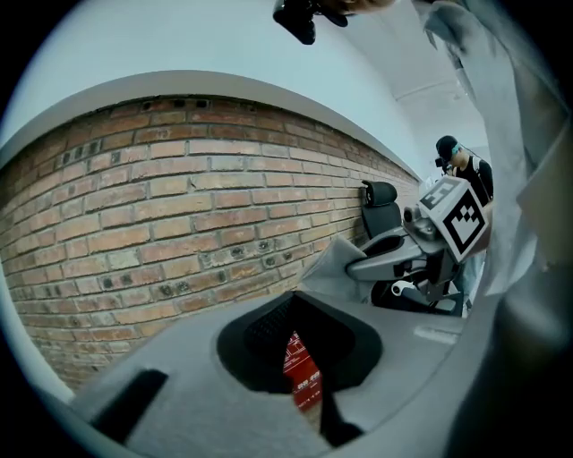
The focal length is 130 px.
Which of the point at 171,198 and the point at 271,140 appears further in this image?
the point at 271,140

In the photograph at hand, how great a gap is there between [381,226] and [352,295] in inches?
26.39

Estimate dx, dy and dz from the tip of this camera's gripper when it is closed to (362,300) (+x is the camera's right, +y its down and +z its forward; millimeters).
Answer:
(107, 62, 72)

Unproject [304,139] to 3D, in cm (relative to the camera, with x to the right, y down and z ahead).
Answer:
(7.2, -39.6, 55.0)

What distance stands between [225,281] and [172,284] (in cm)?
16.2

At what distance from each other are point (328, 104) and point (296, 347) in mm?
958

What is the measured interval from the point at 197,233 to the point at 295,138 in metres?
0.528

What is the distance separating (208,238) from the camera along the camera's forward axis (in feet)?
1.200

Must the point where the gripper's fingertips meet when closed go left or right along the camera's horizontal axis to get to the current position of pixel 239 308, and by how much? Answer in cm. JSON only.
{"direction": "left", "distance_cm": 3.8}

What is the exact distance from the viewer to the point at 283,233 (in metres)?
0.505

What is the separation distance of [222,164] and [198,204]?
0.147 m

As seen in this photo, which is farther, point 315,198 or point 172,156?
point 315,198

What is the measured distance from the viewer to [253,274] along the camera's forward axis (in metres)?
0.444

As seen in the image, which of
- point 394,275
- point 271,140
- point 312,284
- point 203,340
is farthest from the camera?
point 271,140

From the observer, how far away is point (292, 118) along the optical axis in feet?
1.670

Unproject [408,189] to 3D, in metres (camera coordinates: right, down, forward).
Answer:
(1.928, -0.610, 1.715)

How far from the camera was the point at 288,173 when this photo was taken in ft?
1.679

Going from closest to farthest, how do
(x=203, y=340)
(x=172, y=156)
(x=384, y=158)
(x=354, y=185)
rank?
(x=203, y=340) < (x=172, y=156) < (x=354, y=185) < (x=384, y=158)

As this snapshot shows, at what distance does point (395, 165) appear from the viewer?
4.272 ft

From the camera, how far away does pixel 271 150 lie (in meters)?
0.468

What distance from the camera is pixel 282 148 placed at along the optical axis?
49.2cm

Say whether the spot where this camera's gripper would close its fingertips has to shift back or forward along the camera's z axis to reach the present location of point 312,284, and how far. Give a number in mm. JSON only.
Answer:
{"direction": "forward", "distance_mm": 79}

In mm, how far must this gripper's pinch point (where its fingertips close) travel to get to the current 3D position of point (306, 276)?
82

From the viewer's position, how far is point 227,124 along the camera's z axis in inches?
14.68

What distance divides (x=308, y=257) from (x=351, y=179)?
1.767 ft

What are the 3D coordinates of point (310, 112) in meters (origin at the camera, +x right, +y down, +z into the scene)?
(0.089, -0.483, 0.463)

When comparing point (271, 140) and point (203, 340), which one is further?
point (271, 140)
